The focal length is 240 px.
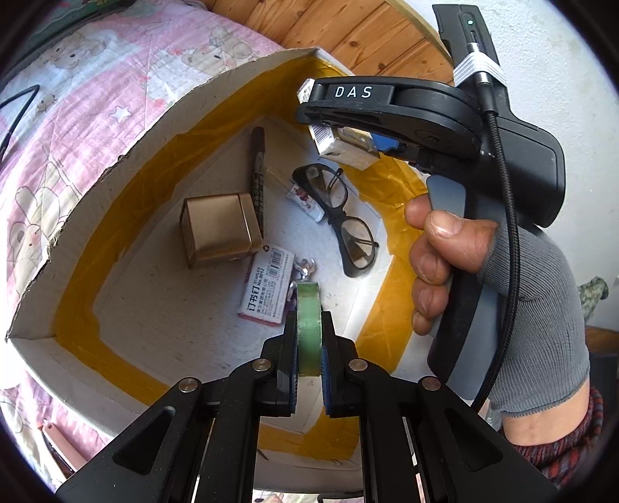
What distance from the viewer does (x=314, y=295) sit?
11.2 centimetres

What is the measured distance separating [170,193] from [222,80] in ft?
0.313

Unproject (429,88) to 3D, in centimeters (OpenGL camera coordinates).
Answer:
(4.7, 6.4, -6.5)

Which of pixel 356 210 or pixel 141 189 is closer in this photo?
pixel 141 189

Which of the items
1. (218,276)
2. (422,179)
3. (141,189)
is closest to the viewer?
(141,189)

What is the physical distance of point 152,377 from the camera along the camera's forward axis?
5.46 inches

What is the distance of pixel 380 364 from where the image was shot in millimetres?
188

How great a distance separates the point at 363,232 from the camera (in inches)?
11.42

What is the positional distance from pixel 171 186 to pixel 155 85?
0.171 meters

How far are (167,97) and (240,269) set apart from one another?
0.714 ft

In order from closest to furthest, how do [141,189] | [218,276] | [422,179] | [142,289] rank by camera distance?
[141,189]
[142,289]
[218,276]
[422,179]

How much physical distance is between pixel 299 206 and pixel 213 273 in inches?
4.65

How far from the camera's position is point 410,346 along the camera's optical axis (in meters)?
0.176

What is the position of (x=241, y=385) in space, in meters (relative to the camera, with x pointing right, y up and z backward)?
(-0.021, -0.041, -0.066)

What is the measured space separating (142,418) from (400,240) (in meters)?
0.287

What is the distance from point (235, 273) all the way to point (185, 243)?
0.051 meters

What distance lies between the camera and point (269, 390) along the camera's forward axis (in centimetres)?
7.0

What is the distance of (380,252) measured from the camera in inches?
11.43

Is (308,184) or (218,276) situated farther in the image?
(308,184)

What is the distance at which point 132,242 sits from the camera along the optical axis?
141 millimetres

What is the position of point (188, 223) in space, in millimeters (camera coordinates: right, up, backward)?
(-79, 22, -147)

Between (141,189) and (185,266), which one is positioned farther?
(185,266)

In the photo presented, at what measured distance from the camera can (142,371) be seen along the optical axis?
0.135 m
